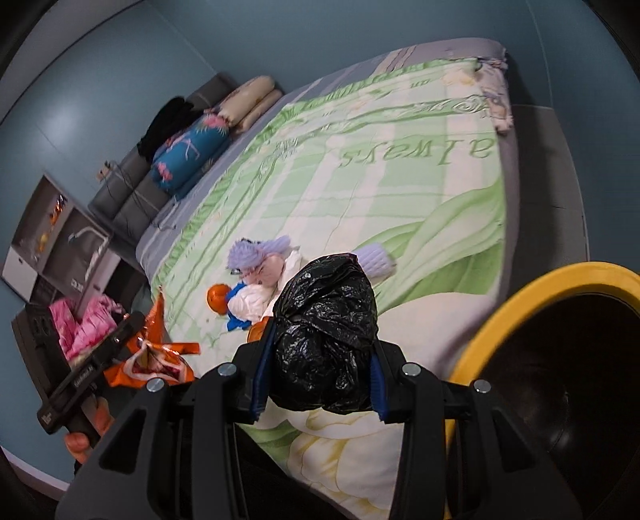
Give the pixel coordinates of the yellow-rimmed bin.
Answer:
(560, 320)

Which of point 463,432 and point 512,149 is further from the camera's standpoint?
point 512,149

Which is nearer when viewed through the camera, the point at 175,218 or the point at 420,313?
the point at 420,313

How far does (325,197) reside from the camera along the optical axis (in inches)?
19.38

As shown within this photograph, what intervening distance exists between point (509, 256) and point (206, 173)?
1.744 meters

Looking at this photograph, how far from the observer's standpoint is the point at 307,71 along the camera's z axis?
1.550m

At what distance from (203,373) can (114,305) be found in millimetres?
1423

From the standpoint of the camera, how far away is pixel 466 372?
14.1cm

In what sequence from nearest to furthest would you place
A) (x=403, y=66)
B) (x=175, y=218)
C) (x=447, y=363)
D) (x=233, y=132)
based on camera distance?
(x=447, y=363), (x=403, y=66), (x=175, y=218), (x=233, y=132)

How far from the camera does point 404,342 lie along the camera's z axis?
246 millimetres

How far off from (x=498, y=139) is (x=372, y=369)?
0.458 m

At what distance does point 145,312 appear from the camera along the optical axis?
4.584 feet

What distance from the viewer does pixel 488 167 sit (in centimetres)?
30.5

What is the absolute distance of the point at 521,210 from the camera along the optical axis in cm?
25.5

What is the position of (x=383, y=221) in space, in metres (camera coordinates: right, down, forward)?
(0.097, -0.060, 0.364)

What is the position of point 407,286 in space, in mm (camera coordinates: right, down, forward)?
(105, 32, 281)

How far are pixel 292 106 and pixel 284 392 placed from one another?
126.6 centimetres

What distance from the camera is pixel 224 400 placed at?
6.3cm
